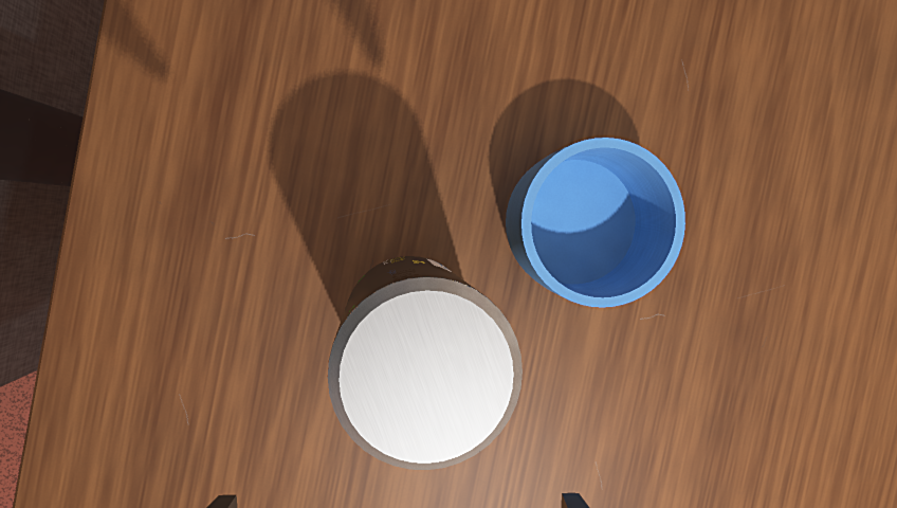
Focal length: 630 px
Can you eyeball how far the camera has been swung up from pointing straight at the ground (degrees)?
7 degrees
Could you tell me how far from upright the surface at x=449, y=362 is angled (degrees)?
90 degrees
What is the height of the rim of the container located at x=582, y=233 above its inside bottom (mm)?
43 millimeters
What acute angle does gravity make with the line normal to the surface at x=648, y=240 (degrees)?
87 degrees
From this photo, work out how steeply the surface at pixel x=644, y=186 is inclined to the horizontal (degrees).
88 degrees
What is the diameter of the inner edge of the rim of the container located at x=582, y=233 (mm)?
69 millimeters
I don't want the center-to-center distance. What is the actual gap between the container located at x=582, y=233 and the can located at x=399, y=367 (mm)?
29 millimeters
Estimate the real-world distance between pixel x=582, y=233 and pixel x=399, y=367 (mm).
162 millimeters
